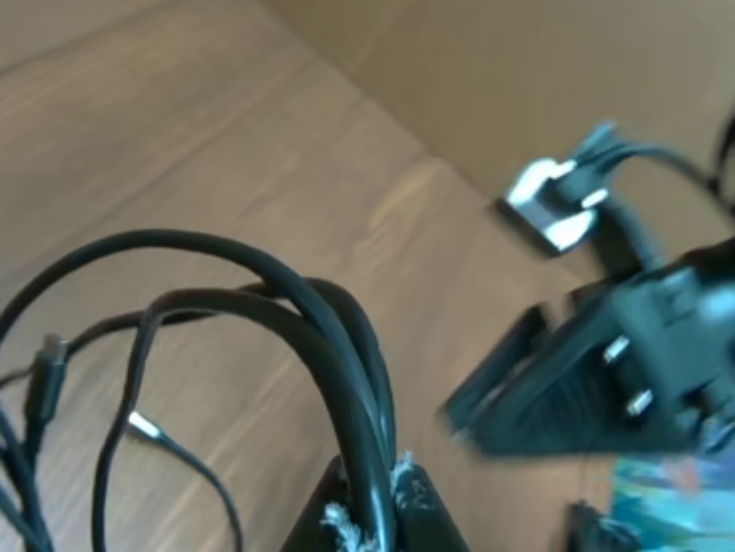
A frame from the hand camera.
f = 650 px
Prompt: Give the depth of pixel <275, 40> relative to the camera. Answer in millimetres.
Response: 925 mm

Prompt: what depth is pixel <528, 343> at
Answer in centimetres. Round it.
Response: 33 cm

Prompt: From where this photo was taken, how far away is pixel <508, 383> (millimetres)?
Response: 256 mm

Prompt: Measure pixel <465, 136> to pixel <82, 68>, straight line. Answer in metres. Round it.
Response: 0.52 m

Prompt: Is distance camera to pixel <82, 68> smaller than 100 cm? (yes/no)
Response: Yes

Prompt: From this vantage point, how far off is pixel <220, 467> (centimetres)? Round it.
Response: 53 cm

